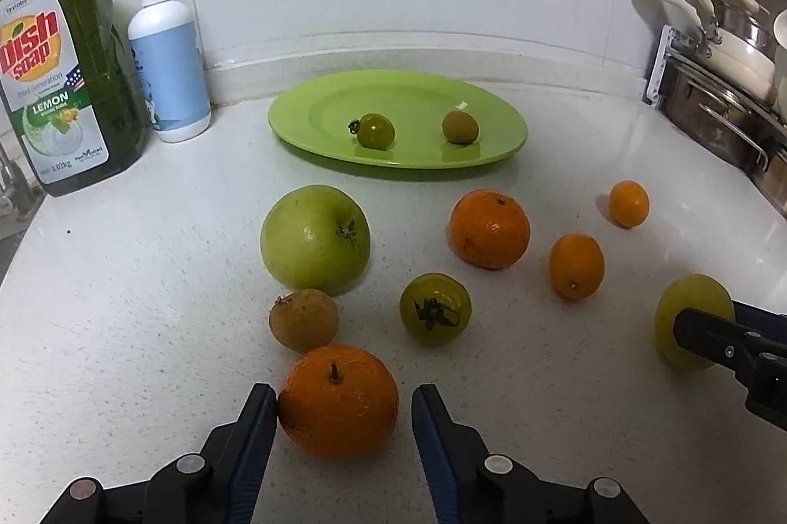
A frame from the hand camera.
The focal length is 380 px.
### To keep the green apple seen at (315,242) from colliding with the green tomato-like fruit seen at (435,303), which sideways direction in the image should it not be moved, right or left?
right

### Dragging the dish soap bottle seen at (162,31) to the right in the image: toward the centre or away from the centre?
toward the centre

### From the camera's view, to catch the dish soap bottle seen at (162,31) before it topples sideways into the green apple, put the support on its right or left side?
right

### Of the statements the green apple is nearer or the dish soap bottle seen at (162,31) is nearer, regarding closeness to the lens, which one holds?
the green apple is nearer

